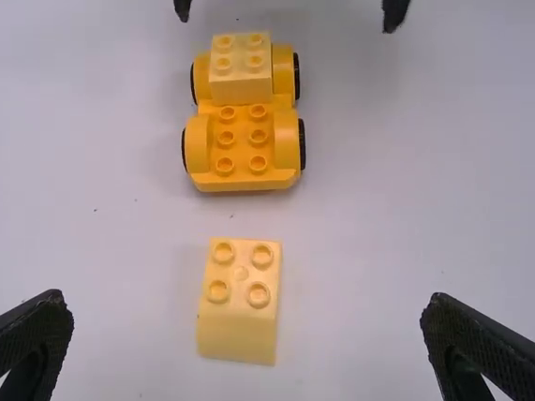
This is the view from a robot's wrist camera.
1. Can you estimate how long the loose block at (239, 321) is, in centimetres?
About 5.0cm.
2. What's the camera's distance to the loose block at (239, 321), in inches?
About 5.7in.
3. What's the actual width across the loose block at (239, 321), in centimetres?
About 3.1cm.
